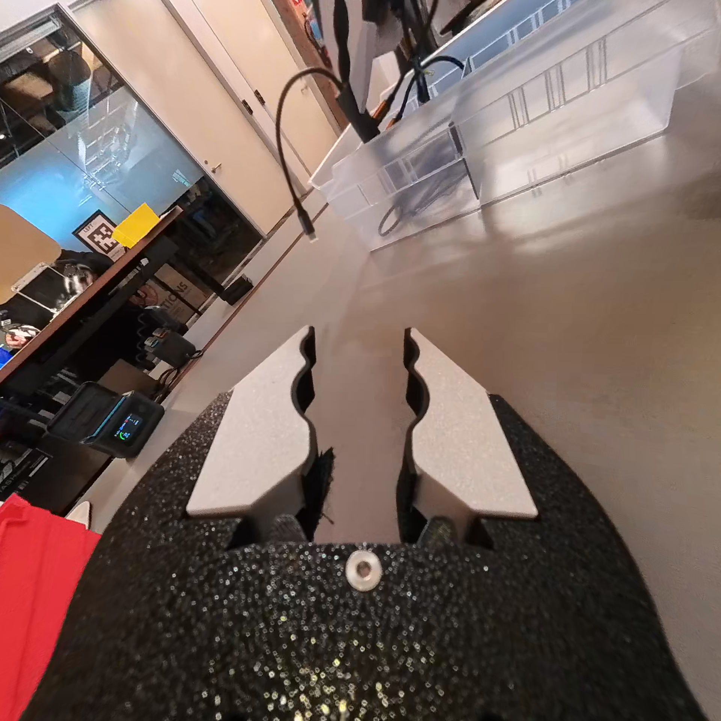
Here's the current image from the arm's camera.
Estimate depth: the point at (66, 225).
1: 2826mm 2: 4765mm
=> 1
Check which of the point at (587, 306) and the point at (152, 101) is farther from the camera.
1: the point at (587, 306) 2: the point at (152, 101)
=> 2
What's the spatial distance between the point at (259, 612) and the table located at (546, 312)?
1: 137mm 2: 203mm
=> 2
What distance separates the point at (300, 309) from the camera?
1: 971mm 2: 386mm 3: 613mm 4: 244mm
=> 2
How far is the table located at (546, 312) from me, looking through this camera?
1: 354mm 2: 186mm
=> 2
